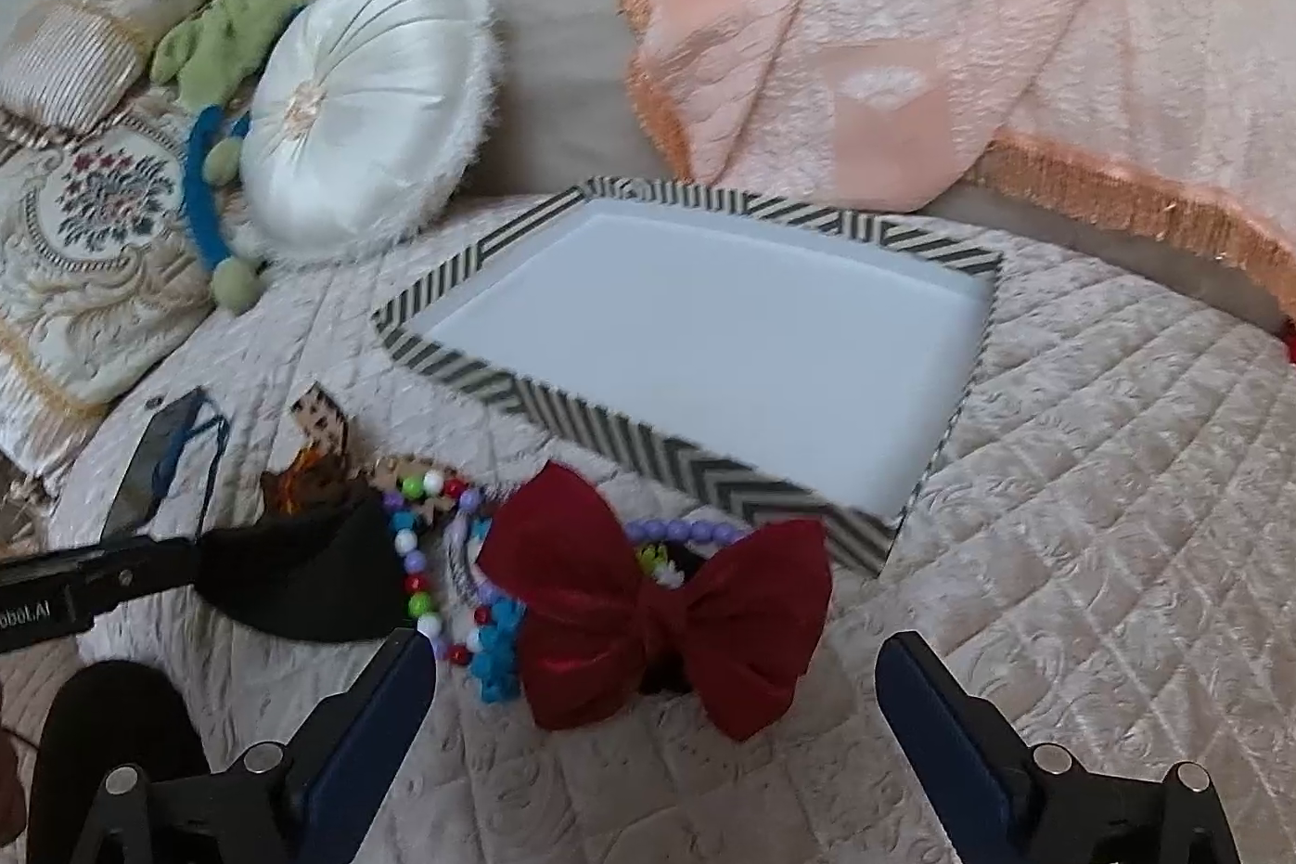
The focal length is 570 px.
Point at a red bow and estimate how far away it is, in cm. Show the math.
Location: (669, 611)
Edge pixels: (487, 581), (814, 655)
Span in the image = √((814 − 487)² + (655 − 581)²) = 335 px
Actual span ≈ 10.4 cm
Depth = focal length × actual span / span in the image = 570 × 10.4 / 335 = 17.7 cm
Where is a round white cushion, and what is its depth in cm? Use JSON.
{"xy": [372, 109], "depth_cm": 42.0}
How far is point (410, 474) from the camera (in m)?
0.228
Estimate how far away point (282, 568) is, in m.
0.192
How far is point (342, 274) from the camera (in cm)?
49.6
